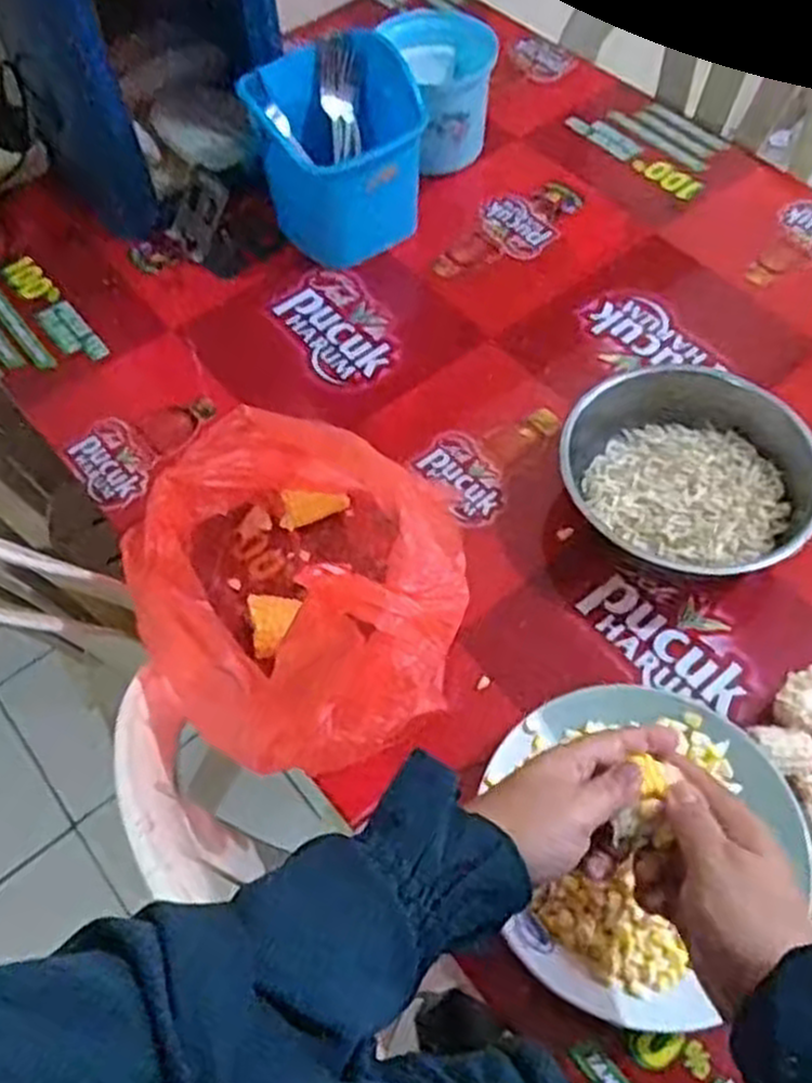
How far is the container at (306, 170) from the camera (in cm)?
85.4
